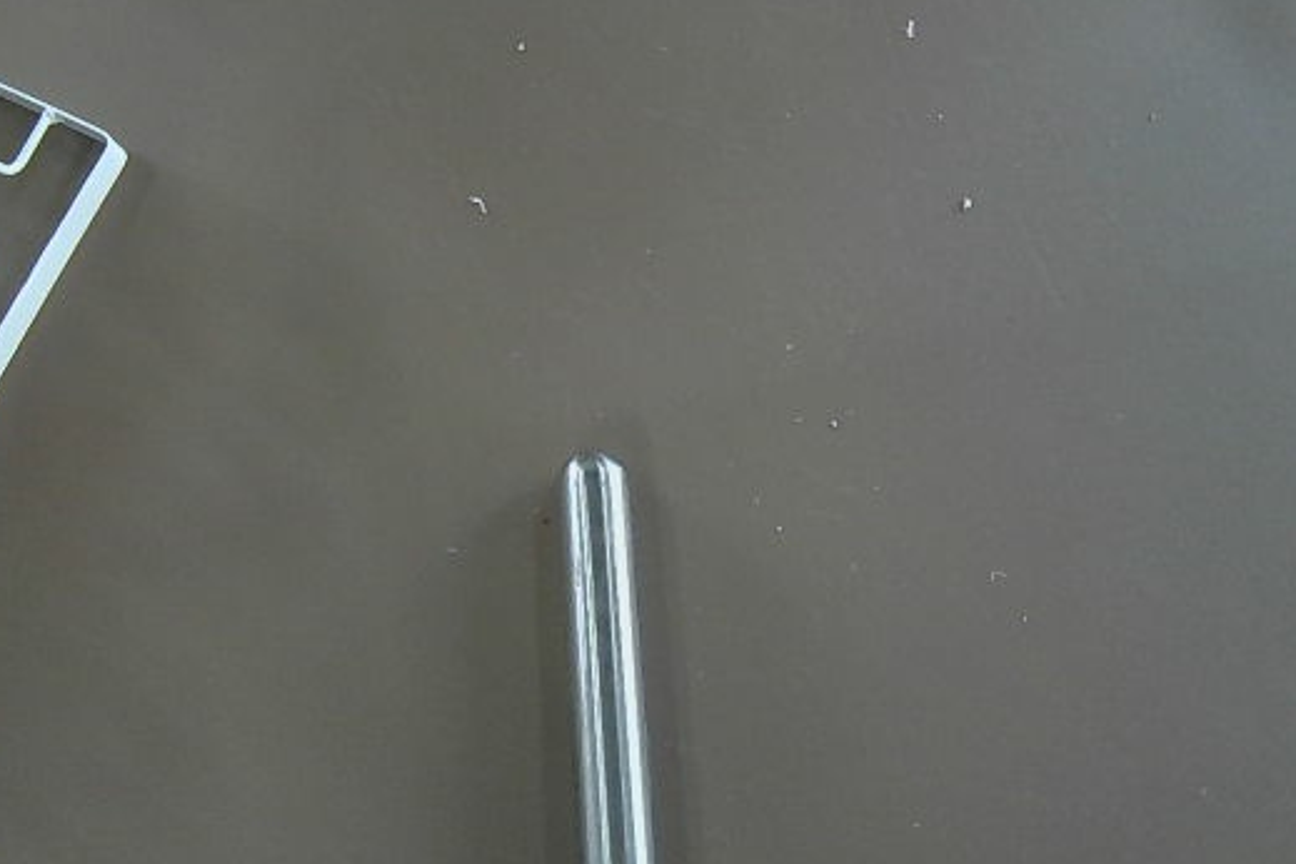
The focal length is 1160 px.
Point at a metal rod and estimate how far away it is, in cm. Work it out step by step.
Pixel: (610, 702)
Edge pixels: (576, 703), (644, 698)
Size in the image = sqrt((644 - 576)^2 + (703 - 698)^2) = 68 px
Physical size: about 2.2 cm
Depth = focal length * physical size / size in the image = 1160 * 2.2 / 68 = 37.5 cm
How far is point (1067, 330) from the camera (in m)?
0.416
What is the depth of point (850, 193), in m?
0.425
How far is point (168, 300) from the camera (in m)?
0.408
